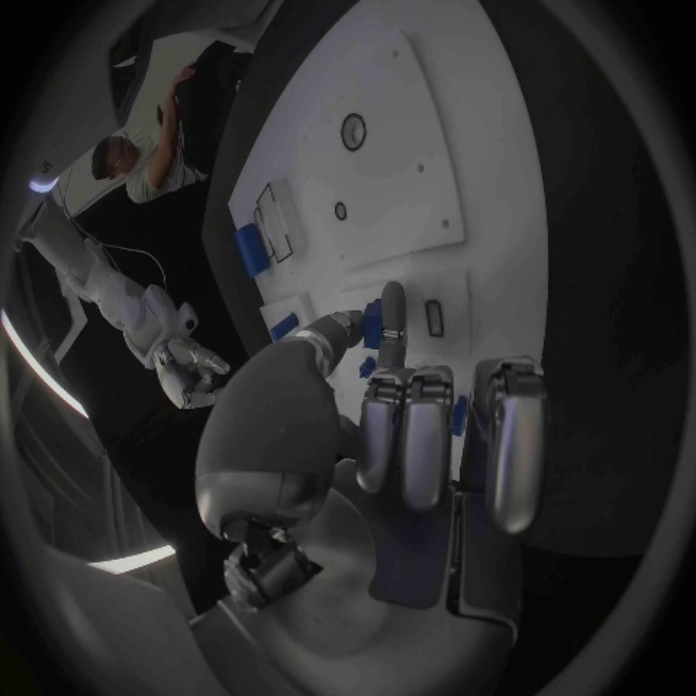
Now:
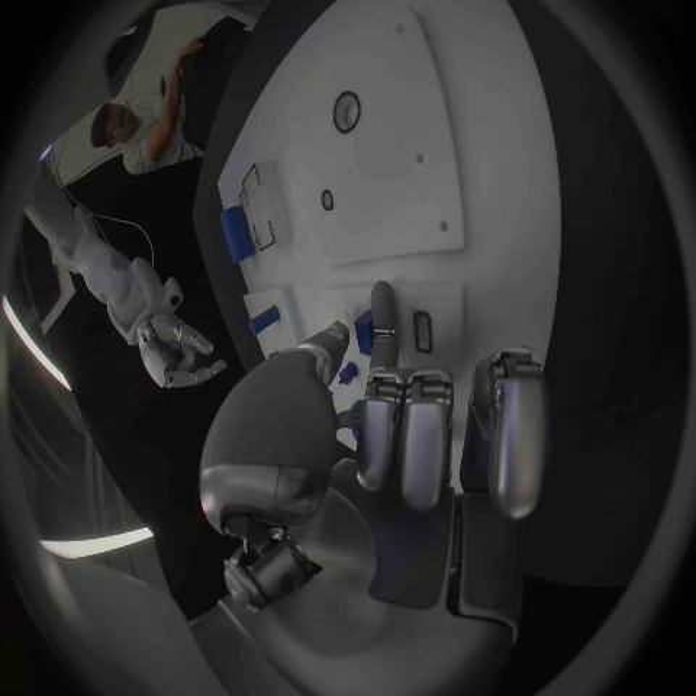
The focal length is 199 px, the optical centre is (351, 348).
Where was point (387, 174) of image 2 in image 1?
[393, 184]
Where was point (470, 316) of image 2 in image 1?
[475, 299]
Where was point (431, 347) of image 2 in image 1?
[443, 330]
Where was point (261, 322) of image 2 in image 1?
[280, 330]
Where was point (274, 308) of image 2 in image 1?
[293, 315]
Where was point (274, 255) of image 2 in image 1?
[290, 266]
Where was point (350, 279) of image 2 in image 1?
[365, 280]
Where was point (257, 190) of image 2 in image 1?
[271, 207]
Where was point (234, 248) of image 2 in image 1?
[250, 264]
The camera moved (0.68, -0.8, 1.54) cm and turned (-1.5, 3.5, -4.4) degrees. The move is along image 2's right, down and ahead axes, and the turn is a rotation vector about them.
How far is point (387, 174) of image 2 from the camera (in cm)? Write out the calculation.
In image 1: (393, 184)
Lens distortion: too large to triangulate
Depth by eye ≈ 9.4 cm
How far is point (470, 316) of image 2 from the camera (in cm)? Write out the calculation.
In image 1: (475, 299)
Lens distortion: too large to triangulate
Depth by eye ≈ 10.7 cm
